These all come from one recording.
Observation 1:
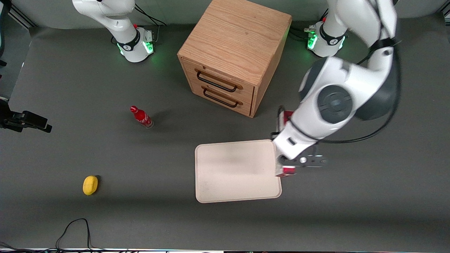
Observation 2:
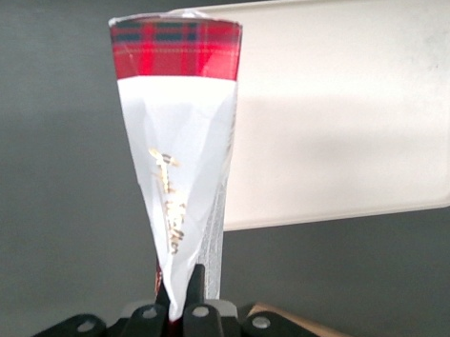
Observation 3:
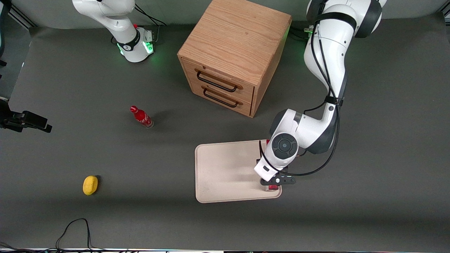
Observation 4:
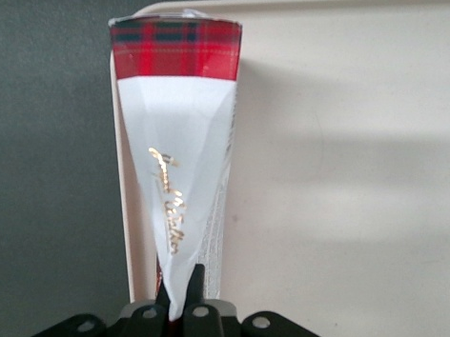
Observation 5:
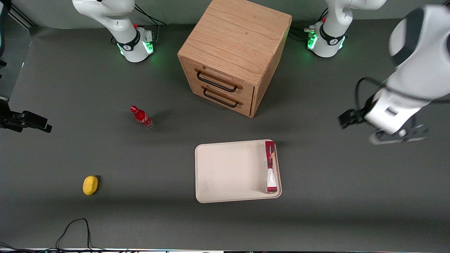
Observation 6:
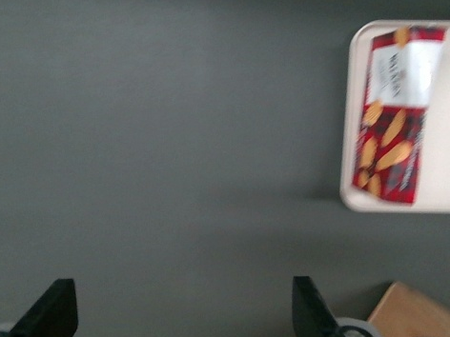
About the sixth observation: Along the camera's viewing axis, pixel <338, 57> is 516 millimetres out.
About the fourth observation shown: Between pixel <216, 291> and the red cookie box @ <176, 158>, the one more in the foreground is the red cookie box @ <176, 158>.
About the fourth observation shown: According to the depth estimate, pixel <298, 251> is 234 millimetres from the camera.
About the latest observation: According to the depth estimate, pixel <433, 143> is 538 millimetres from the camera.
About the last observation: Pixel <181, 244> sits 560 millimetres from the camera.
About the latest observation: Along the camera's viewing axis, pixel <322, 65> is 518 millimetres out.
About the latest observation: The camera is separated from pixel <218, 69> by 515 millimetres.
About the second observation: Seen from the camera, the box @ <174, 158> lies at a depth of 120 millimetres.
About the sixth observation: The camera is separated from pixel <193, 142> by 534 millimetres.
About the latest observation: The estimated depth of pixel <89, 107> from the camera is 523 millimetres.
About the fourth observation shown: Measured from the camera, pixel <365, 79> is 215 millimetres away.
